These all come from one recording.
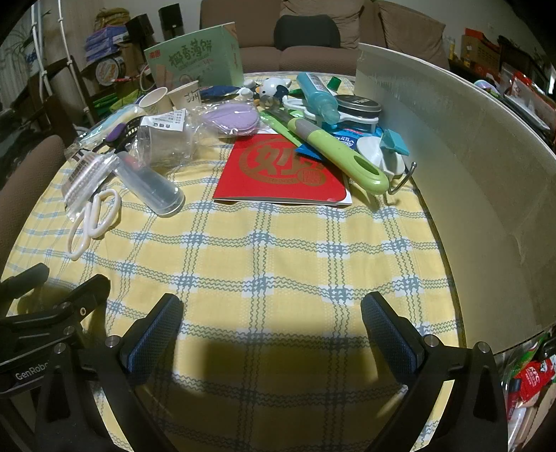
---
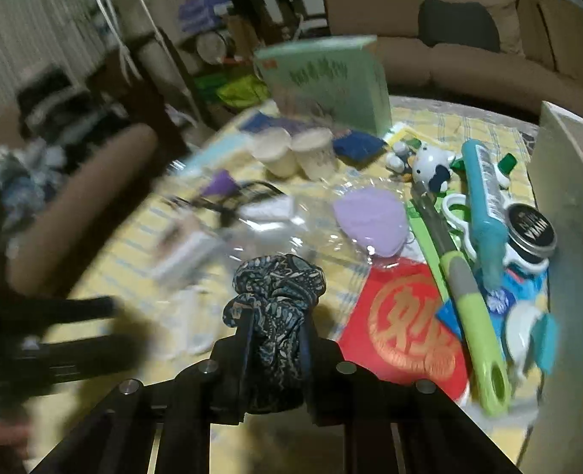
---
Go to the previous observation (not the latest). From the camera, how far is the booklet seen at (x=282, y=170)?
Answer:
The distance from the camera to the booklet seen at (x=282, y=170) comes out to 17.0 centimetres.
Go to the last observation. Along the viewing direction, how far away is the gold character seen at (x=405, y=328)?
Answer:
From the lens, the gold character seen at (x=405, y=328) is about 15.8 centimetres away.
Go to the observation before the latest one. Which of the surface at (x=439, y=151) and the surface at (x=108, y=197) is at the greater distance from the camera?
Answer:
Comparing the surface at (x=439, y=151) with the surface at (x=108, y=197), the object at greater depth is the surface at (x=108, y=197).
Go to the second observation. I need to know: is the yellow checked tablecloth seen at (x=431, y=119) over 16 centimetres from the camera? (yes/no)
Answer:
yes
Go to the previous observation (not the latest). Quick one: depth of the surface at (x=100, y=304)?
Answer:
The distance from the camera to the surface at (x=100, y=304) is 10.3 centimetres.
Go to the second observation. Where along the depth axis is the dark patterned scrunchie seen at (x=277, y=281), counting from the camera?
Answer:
The estimated depth of the dark patterned scrunchie seen at (x=277, y=281) from the camera is 11.6 centimetres.
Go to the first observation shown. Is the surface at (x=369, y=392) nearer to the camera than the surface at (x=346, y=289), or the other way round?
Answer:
Between the surface at (x=346, y=289) and the surface at (x=369, y=392), the one more in the foreground is the surface at (x=369, y=392).
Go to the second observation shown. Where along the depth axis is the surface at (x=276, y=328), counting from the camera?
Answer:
The range from the camera to the surface at (x=276, y=328) is 10.0 centimetres.
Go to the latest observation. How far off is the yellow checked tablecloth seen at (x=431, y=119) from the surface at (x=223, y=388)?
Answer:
The vector from the surface at (x=223, y=388) to the yellow checked tablecloth seen at (x=431, y=119) has a length of 41.7 centimetres.
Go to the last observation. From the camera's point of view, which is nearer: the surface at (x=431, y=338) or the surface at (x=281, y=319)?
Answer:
In the depth comparison of the surface at (x=431, y=338) and the surface at (x=281, y=319), the closer one is the surface at (x=281, y=319).
